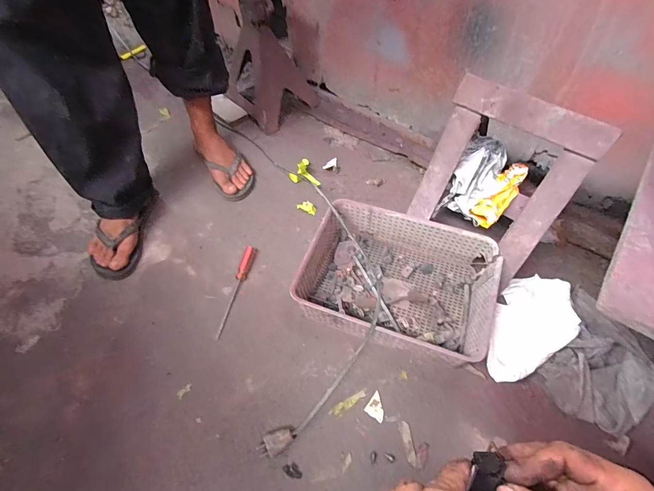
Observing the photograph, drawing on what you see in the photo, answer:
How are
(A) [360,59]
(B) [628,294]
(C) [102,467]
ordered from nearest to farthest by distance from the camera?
1. (B) [628,294]
2. (C) [102,467]
3. (A) [360,59]

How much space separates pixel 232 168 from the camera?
924mm

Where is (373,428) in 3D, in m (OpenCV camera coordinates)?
(0.079, 0.312, 0.596)

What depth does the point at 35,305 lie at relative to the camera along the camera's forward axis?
2.380 feet

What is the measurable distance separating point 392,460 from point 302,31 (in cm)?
112.1

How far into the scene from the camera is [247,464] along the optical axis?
0.566m

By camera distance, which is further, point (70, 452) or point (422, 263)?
point (422, 263)

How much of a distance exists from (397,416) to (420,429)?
4.1cm

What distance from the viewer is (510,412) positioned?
0.611 m

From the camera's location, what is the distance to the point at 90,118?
2.158ft

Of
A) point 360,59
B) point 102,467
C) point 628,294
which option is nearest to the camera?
point 628,294

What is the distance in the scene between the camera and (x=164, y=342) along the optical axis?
2.240 feet

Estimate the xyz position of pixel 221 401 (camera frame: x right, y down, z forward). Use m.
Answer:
(-0.188, 0.277, 0.624)

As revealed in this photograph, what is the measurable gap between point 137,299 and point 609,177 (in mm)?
1078

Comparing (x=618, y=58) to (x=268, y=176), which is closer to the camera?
(x=618, y=58)

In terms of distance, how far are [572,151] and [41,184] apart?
1225 millimetres

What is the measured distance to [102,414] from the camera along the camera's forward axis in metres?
0.610

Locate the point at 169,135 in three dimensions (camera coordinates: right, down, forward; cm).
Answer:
(-47.0, -32.8, 104.7)

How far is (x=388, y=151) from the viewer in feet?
3.305

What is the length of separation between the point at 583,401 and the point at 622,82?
2.010 feet

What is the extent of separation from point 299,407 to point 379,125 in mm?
807

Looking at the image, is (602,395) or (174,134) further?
(174,134)

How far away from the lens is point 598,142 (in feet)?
1.749
